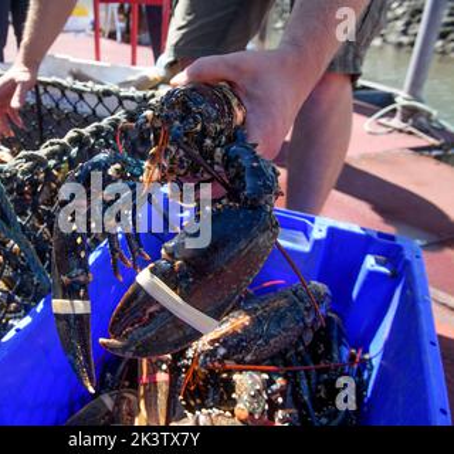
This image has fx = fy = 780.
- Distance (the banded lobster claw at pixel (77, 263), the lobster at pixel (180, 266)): 10.0 cm
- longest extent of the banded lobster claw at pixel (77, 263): 20.2 cm
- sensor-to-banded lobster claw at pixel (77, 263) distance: 66.3 cm
